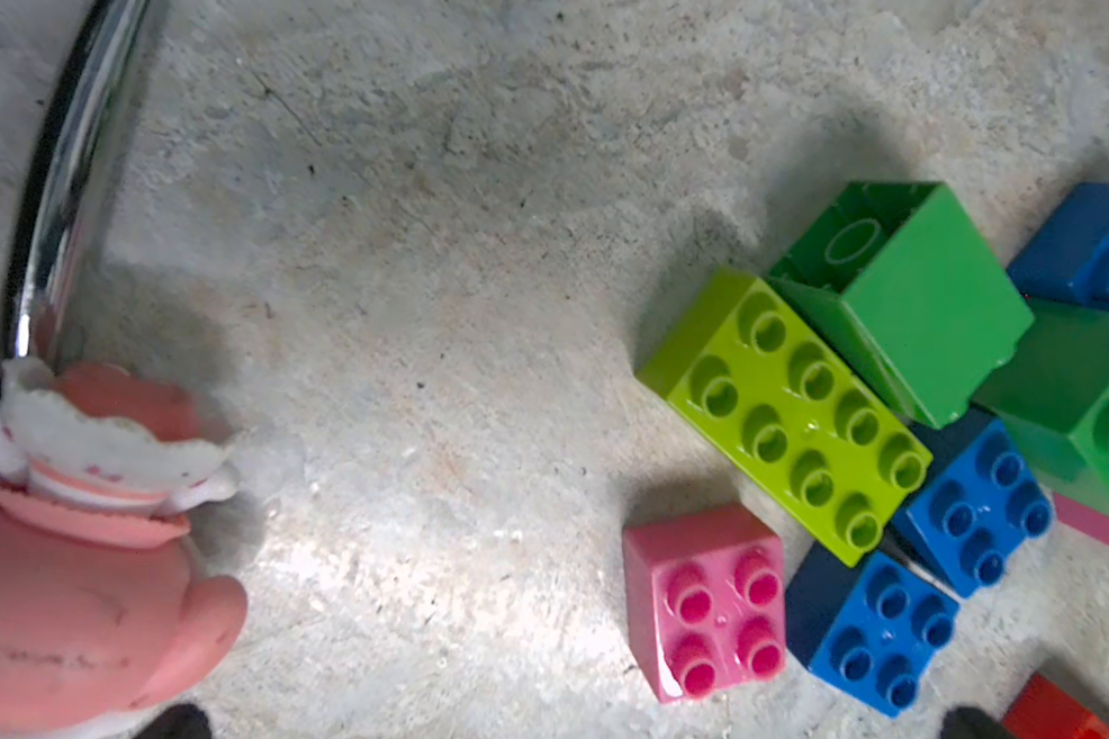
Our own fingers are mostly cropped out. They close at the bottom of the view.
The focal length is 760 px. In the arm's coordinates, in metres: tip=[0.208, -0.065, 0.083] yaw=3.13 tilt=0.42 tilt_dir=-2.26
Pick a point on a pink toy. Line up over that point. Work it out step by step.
Pink toy: at (703, 565)
Spot straight below the gripper: (482, 493)
Gap right in the picture ≈ 0.044 m
Gap up in the picture ≈ -0.012 m
Picture right, in the arm's axes = (cos(yaw), sin(yaw)) = (cos(3.13), sin(3.13)) = (-1.000, 0.012)
Picture up, in the arm's axes = (-sin(yaw), cos(yaw)) = (-0.012, -1.000)
Move = gap right × picture right + gap up × picture up = 0.044 × (-1.000, 0.012) + (-0.012) × (-0.012, -1.000) = (-0.044, 0.013) m
Goal = tip + move = (0.208, -0.065) + (-0.044, 0.013) = (0.164, -0.052) m
Length of the move = √((-0.044)² + 0.013²) = 0.046 m
Lined up before moving (within 0.02 m)? 0.046 ≥ 0.02, so no
